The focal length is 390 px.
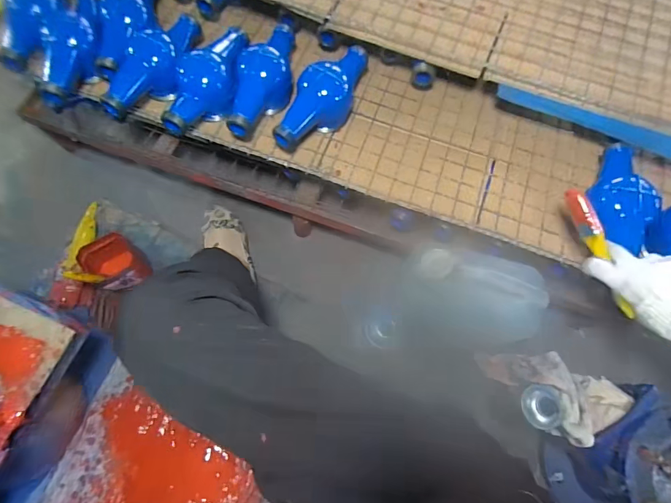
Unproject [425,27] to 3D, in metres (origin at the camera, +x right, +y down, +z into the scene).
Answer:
(0.146, -0.362, 0.623)

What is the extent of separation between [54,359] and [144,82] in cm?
42.6

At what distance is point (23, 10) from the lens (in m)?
0.619

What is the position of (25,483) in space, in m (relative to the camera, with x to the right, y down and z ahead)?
(-0.500, 0.374, 0.622)

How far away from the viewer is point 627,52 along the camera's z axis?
607 mm

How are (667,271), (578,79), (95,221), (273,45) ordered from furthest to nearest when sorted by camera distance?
(95,221) > (273,45) > (578,79) > (667,271)

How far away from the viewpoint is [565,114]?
1.963 feet

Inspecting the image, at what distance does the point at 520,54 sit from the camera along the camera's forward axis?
2.001 ft

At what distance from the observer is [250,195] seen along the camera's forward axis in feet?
2.393

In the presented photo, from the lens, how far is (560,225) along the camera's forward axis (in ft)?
2.010

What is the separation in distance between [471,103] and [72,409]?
898 millimetres

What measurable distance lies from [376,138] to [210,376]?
0.487m

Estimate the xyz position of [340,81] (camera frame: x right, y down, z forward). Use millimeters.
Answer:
(8, -271, 616)

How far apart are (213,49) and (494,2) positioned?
475mm

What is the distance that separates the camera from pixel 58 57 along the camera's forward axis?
2.018ft

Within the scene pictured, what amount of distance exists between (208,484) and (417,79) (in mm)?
765

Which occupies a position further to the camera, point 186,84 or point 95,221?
point 95,221

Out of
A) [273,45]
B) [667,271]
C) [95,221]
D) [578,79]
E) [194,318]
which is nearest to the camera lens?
[194,318]

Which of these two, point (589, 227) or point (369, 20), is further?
point (369, 20)

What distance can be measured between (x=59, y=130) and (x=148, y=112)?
257 millimetres

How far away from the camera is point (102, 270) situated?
73.8 cm

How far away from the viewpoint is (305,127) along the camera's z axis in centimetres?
60.8

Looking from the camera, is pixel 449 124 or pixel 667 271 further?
pixel 449 124
